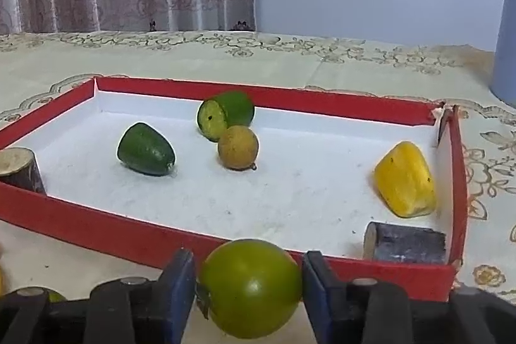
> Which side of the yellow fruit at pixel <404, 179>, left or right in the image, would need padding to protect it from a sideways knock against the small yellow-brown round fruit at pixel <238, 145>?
Left.
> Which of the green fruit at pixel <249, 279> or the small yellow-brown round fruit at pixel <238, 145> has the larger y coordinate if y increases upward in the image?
The small yellow-brown round fruit.
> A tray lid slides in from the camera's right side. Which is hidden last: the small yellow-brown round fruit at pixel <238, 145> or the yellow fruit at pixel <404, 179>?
The small yellow-brown round fruit.
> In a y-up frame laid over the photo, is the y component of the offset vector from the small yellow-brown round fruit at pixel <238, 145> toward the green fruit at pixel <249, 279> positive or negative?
Negative.
